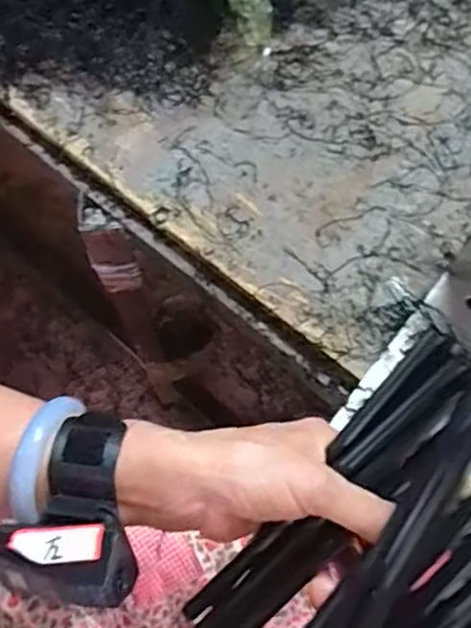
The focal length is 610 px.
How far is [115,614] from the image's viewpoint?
0.416 metres

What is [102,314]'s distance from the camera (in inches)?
48.27

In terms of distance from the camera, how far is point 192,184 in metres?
0.462

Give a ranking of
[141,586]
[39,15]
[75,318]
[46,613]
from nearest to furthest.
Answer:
1. [46,613]
2. [141,586]
3. [39,15]
4. [75,318]

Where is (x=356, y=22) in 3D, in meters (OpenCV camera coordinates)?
(0.105, -0.256, 0.519)

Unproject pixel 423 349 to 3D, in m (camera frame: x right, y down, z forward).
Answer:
(0.092, 0.017, 0.302)

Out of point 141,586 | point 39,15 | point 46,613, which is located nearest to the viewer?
point 46,613

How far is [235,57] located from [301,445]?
32.4cm

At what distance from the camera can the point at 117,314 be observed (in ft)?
4.028

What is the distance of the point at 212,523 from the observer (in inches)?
12.30

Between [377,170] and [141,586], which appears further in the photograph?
[377,170]

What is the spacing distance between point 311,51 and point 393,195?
5.98 inches

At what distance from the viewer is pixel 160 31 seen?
48.7 centimetres

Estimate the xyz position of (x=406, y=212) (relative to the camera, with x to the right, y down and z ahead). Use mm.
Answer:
(128, -77, 456)

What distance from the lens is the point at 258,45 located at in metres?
0.481

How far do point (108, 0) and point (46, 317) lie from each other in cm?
86.1

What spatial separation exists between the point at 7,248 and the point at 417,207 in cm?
105.5

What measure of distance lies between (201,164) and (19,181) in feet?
3.181

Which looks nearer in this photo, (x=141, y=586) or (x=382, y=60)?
(x=141, y=586)

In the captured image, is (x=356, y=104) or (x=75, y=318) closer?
(x=356, y=104)

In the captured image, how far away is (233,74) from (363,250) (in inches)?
7.29

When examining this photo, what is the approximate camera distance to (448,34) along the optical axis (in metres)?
0.515

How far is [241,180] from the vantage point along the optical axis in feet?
1.520
